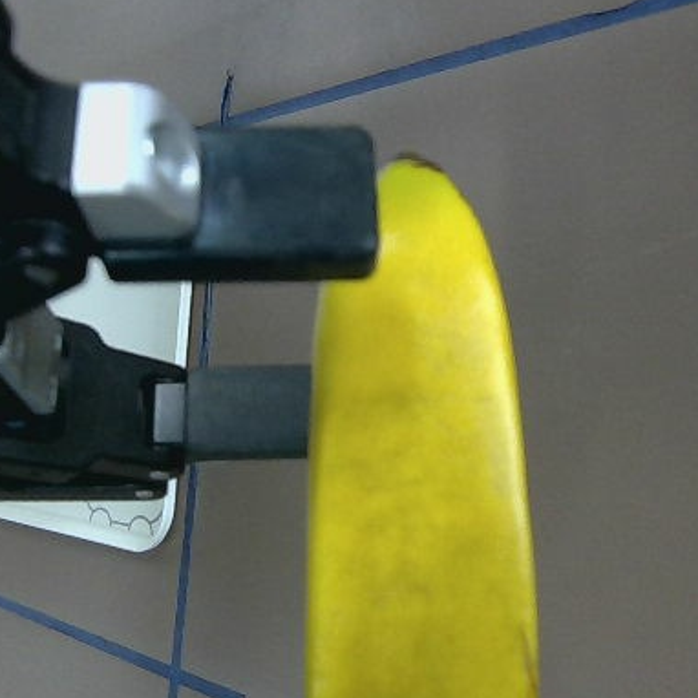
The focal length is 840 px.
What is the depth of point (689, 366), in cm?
38.0
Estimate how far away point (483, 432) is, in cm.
13.1
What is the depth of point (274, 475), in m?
0.550
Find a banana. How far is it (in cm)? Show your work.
Position in the image: (421, 620)
Opposite edges: (311, 476), (523, 476)
Size in the image = 523 - 311 = 212 px
True size: about 3.3 cm
Distance from the camera = focal length * true size / size in the image = 840 * 3.3 / 212 = 13.1 cm
